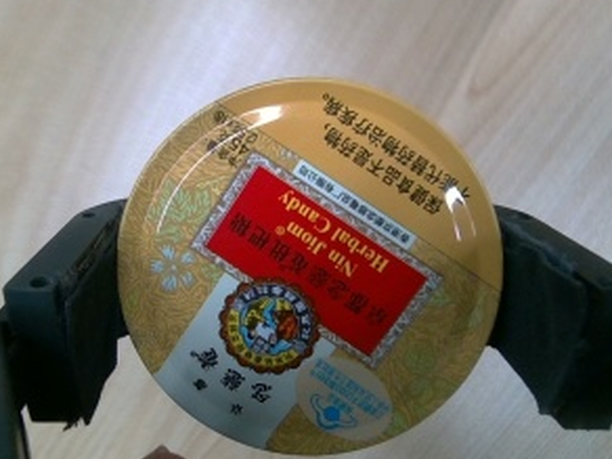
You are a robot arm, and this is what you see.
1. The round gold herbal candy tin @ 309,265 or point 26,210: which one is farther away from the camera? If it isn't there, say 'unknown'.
point 26,210
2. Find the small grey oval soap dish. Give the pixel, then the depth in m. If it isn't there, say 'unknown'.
unknown
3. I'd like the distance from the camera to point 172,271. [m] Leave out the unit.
0.076
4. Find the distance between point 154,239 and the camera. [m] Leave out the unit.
0.076
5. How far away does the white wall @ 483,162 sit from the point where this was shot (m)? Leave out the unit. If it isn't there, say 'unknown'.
unknown
